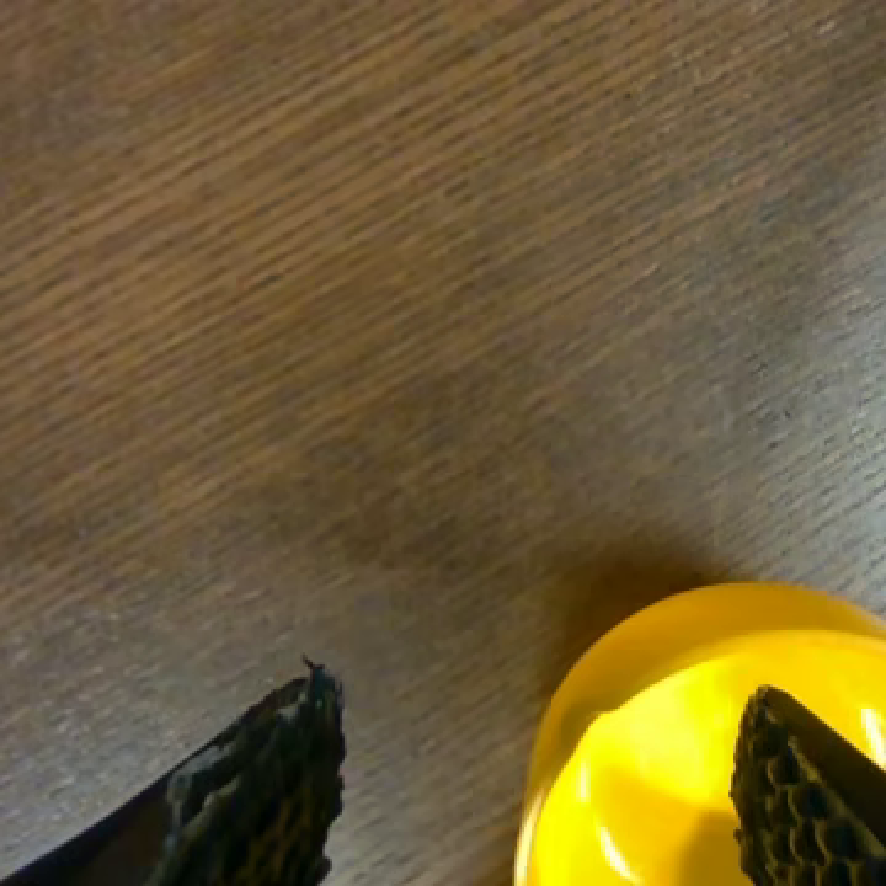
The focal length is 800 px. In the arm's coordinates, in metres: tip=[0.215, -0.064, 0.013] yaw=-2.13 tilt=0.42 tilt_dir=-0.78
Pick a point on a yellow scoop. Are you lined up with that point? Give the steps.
Yellow scoop: at (631, 820)
Going straight down, the gripper lands at: (529, 655)
Gap right in the picture: about 0.015 m
Gap up in the picture: about -0.025 m
Picture right, in the arm's axes = (cos(yaw), sin(yaw)) = (cos(-2.13), sin(-2.13)) = (-0.531, -0.848)
Picture up, in the arm's axes = (-sin(yaw), cos(yaw)) = (0.848, -0.531)
Move = gap right * picture right + gap up * picture up = 0.015 * (-0.531, -0.848) + (-0.025) * (0.848, -0.531) = (-0.029, 0.001) m
Goal = tip + move = (0.215, -0.064) + (-0.029, 0.001) = (0.186, -0.063) m
Distance to move = sqrt((-0.029)^2 + 0.001^2) = 0.029 m
Lined up (within 0.02 m)? 0.029 >= 0.02, so no
